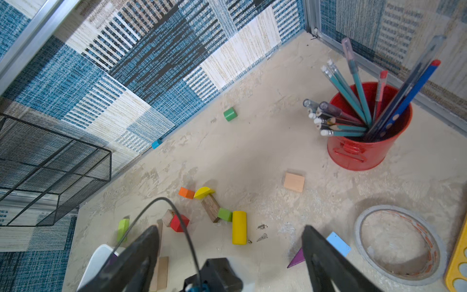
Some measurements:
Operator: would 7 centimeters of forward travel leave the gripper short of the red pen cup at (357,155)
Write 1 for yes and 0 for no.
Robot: 1
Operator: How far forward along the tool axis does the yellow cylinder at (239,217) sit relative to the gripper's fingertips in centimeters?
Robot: 18.2 centimeters
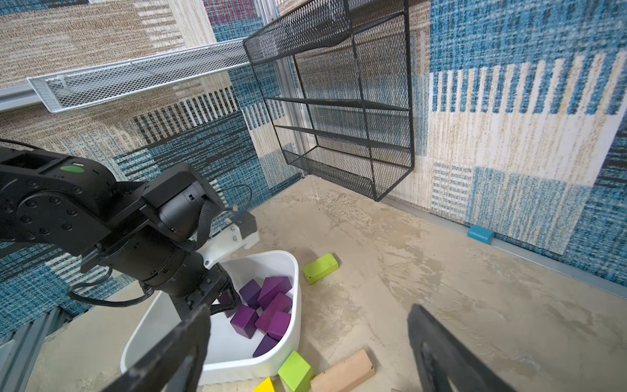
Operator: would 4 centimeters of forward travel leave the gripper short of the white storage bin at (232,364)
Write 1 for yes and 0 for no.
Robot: 1
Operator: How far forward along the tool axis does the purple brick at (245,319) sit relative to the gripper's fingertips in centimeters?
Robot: 15.5 centimeters
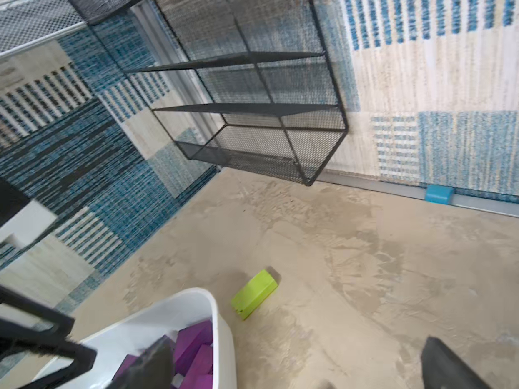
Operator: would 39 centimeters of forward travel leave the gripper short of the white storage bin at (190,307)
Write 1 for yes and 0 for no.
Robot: 0
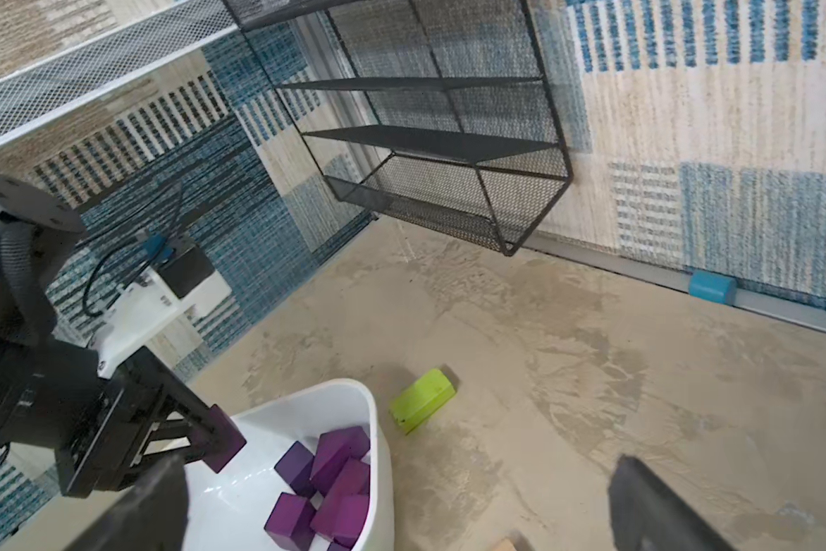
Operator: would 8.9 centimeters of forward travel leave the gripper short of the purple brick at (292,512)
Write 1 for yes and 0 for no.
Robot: 1
